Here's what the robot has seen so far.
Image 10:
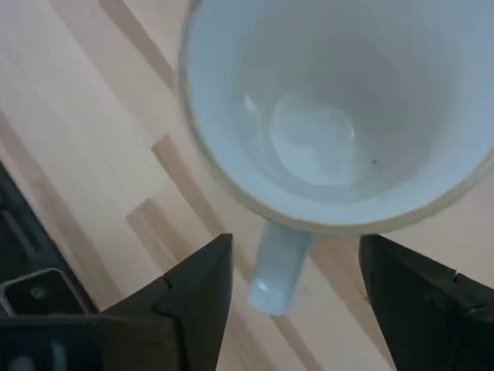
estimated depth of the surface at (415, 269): 0.074 m
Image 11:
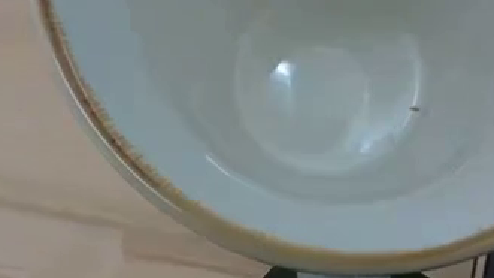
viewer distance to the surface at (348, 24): 0.115 m
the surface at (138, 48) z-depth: 0.090 m
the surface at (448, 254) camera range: 0.068 m
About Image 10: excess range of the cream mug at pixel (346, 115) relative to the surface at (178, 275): 0.111 m
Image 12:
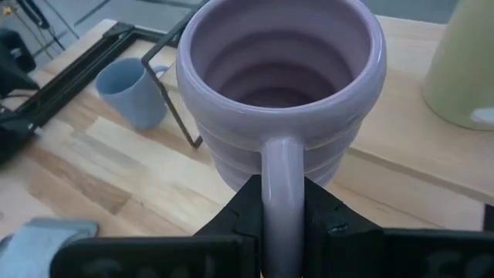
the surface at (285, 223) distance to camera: 0.076 m
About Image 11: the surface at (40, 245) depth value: 0.389 m
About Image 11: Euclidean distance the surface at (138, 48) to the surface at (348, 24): 0.051 m
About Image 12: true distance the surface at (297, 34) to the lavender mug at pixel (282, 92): 0.041 m
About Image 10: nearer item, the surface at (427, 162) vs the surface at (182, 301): The surface at (182, 301)
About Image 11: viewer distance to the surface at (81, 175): 0.392 m
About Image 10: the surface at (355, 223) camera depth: 0.091 m
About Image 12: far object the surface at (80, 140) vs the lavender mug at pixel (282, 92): The surface at (80, 140)
